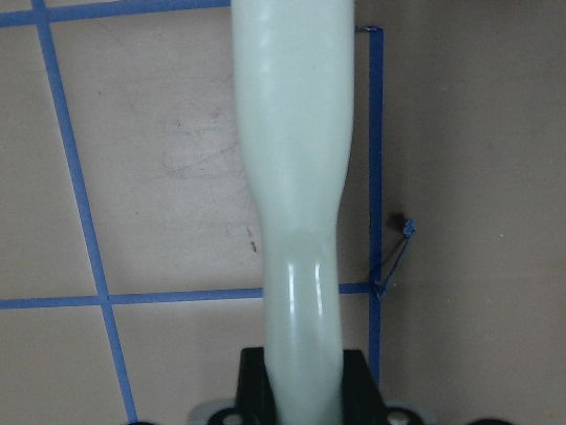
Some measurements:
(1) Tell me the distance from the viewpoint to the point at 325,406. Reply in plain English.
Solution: The camera is 146 millimeters from the point at 325,406.
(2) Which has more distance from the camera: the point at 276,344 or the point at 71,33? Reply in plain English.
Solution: The point at 71,33 is further.
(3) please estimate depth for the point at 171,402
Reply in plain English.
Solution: Around 478 millimeters.
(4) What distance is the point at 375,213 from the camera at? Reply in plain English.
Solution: Somewhere near 400 millimeters.
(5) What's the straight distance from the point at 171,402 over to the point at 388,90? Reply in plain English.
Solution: I get 354 millimeters.
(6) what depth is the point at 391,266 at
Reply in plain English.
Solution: The camera is 417 millimeters from the point at 391,266.
